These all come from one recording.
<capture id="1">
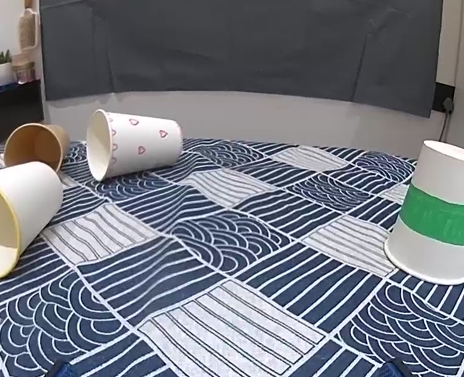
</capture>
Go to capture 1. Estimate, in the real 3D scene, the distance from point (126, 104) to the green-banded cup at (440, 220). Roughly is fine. That's roughly 97 centimetres.
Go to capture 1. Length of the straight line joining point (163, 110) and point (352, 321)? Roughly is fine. 94 centimetres
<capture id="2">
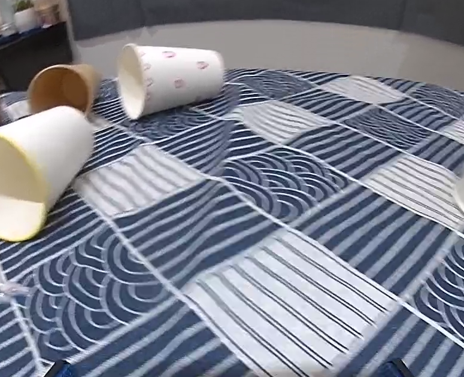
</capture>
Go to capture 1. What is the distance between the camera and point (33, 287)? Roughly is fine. About 21 centimetres from the camera.
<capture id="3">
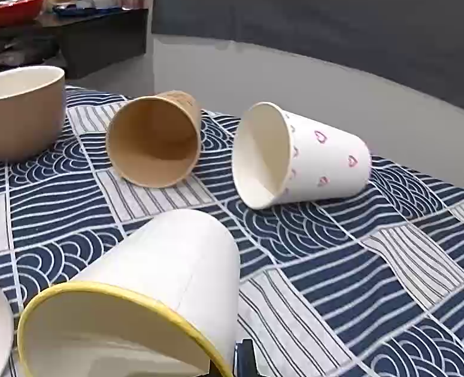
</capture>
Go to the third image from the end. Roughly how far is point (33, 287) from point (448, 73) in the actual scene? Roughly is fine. roughly 116 centimetres
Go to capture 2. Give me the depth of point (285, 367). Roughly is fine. It's 13 centimetres away.
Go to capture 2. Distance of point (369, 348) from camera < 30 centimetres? yes
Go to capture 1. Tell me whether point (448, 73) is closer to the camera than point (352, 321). no
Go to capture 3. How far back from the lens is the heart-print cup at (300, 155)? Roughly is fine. The camera is 23 centimetres from the heart-print cup at (300, 155).
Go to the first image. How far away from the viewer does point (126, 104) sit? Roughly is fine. Approximately 105 centimetres.
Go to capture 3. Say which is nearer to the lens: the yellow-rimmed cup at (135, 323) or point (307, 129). the yellow-rimmed cup at (135, 323)
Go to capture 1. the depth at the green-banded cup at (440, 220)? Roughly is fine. 23 centimetres.
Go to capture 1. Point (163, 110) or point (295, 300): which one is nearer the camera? Point (295, 300).
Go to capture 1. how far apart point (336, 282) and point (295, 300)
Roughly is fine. About 3 centimetres apart.
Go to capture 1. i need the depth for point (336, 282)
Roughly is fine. About 23 centimetres from the camera.
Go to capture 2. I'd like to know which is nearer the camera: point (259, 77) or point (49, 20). Point (259, 77), it seems.
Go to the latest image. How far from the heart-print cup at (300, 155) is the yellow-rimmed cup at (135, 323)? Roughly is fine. Roughly 15 centimetres in a straight line.
